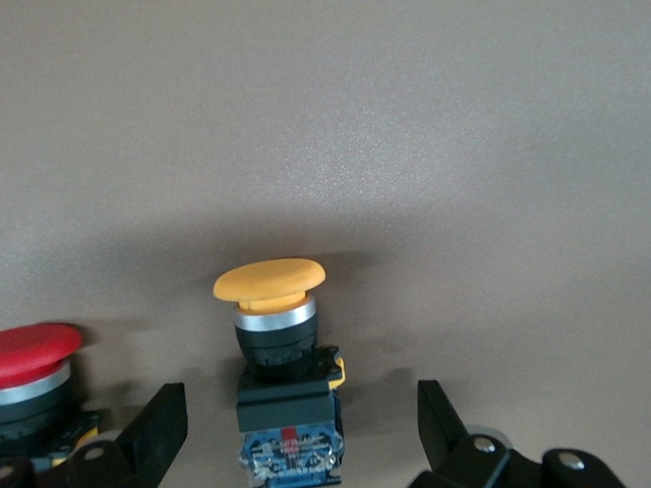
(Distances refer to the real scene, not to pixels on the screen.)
Euclidean pixel (513, 310)–pixel (317, 236): 87 mm
Euclidean pixel (96, 97)–pixel (525, 395): 213 mm
Euclidean pixel (89, 131)–pixel (43, 121): 18 mm
depth at pixel (513, 310): 163 mm
sensor-to-pixel (317, 236) distance: 158 mm
pixel (525, 395) observed depth: 167 mm
pixel (43, 121) distance from viewpoint: 151 mm
pixel (86, 221) observed depth: 155 mm
